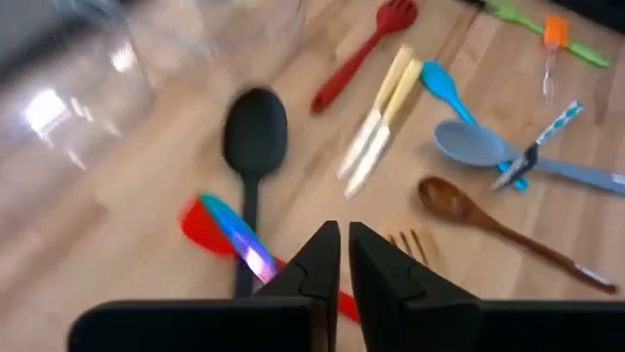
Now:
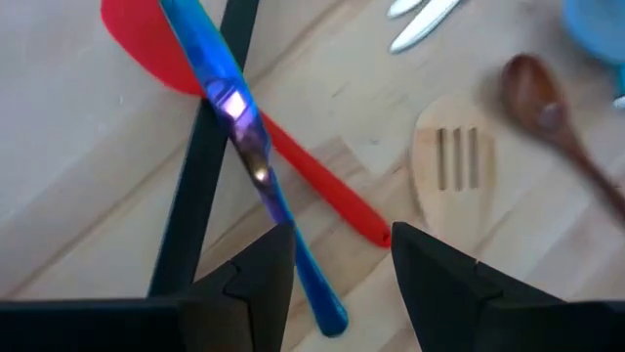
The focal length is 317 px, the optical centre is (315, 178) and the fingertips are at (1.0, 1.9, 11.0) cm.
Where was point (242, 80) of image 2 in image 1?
[260, 239]
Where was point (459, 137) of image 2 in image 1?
[405, 238]
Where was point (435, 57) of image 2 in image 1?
[373, 195]
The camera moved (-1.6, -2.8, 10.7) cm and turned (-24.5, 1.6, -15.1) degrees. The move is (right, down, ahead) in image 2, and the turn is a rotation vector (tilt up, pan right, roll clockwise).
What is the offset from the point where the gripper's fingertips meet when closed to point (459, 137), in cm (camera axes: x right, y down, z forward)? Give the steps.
In image 1: (405, 238)
Lens distortion: small
Without the rotation = (405, 238) rotated by (24.5, -1.6, 15.1) degrees = (395, 122)
Disparity in x = 395 − 459 = -64 px
Pixels from centre = 395 − 315 = 80 px
Depth = (focal length × move right − pixels from centre × move ahead) / disparity = (317 × (-1.6) − 80 × 10.7) / (-64) = (-507.2 − 856) / (-64) = -1363.2 / (-64) = 21.3 cm
Right of the camera = (x − centre x) × depth / focal length = (459 − 315) × 21.3 / 317 = 9.7 cm
Down from the camera = (y − centre y) × depth / focal length = (137 − 178) × 21.3 / 317 = -2.8 cm
From the fingertips = (right, down, depth) − fingertips = (9.7, -2.8, 21.3) − (1.0, 1.9, 11.0) = (8.7, -4.7, 10.3) cm
Is that point where the fingertips would close? no
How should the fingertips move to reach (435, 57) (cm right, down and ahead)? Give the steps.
In image 1: (373, 195)
Lens distortion: small
Without the rotation = (373, 195) rotated by (24.5, -1.6, 15.1) degrees = (379, 70)
Disparity in x = 379 − 435 = -56 px
Pixels from centre = 379 − 315 = 64 px
Depth = (focal length × move right − pixels from centre × move ahead) / disparity = (317 × (-1.6) − 64 × 10.7) / (-56) = (-507.2 − 684.8) / (-56) = -1192 / (-56) = 21.3 cm
Right of the camera = (x − centre x) × depth / focal length = (435 − 315) × 21.3 / 317 = 8.1 cm
Down from the camera = (y − centre y) × depth / focal length = (57 − 178) × 21.3 / 317 = -8.1 cm
From the fingertips = (right, down, depth) − fingertips = (8.1, -8.1, 21.3) − (1.0, 1.9, 11.0) = (7.1, -10.0, 10.3) cm
Is that point where the fingertips would close? no
